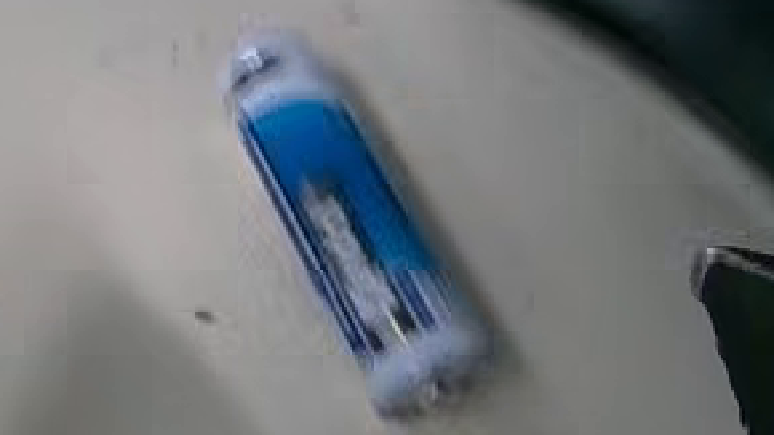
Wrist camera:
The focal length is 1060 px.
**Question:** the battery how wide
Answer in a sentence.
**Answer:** The physical width of the battery comes out to 0.6 inches.

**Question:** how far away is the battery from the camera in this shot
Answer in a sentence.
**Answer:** From the look of it, the battery is 4.8 inches from the camera.

